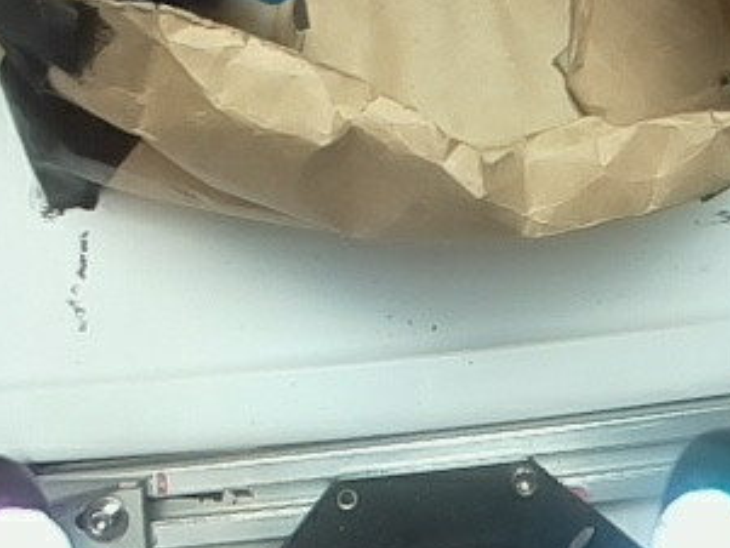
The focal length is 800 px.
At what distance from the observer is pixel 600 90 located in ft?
0.963

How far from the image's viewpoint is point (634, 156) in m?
0.194

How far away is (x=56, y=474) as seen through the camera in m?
0.302

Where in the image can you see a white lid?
(401, 318)

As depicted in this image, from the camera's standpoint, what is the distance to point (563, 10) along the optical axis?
295 millimetres

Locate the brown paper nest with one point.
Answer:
(401, 115)

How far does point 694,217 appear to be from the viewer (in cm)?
30.2

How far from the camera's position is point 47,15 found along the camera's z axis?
187mm

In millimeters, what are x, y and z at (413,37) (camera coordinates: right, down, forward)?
(18, -88, 295)

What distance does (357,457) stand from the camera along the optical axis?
0.988 ft

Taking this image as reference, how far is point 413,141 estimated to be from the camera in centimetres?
18.2
